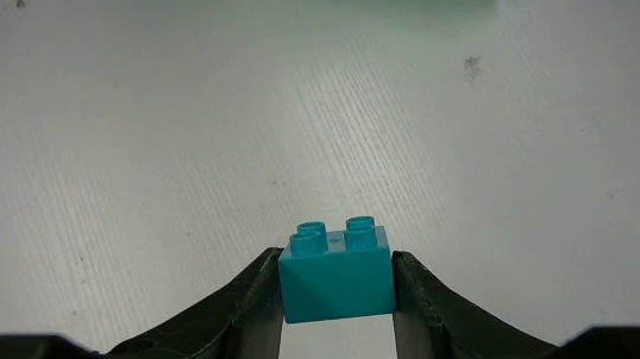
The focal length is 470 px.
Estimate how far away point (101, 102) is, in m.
0.343
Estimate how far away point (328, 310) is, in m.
0.132
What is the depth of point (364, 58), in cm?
35.9
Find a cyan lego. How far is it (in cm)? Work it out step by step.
Pixel: (337, 276)
Endpoints: (280, 275), (390, 263)
Size in the image = √((390 - 280)² + (275 - 263)²) = 111 px
Actual size ≈ 3.1 cm
Distance = focal length · actual size / size in the image = 470 · 3.1 / 111 = 13.1 cm
